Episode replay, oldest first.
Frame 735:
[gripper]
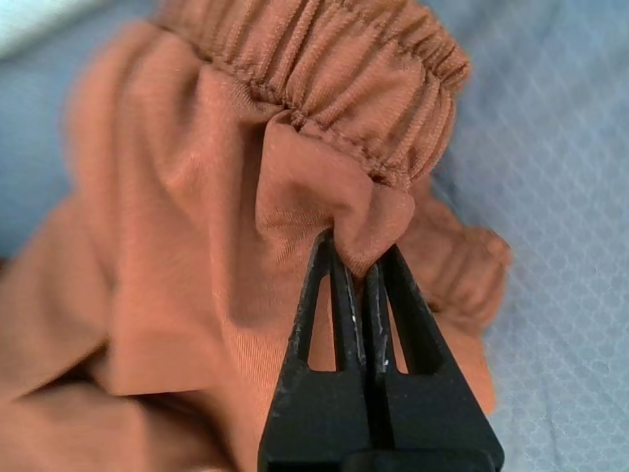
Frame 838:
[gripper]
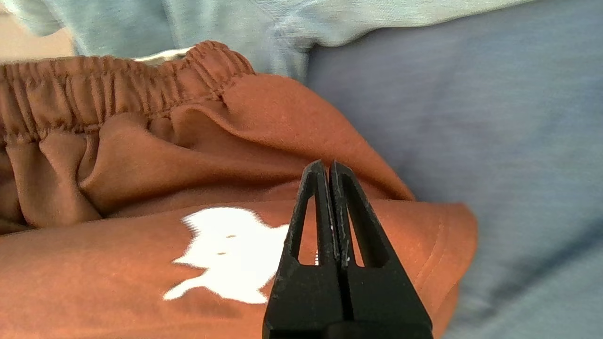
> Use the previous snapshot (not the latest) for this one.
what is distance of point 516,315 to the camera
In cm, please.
19.3 centimetres.
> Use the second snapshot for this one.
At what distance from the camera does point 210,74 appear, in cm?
17.7 centimetres.
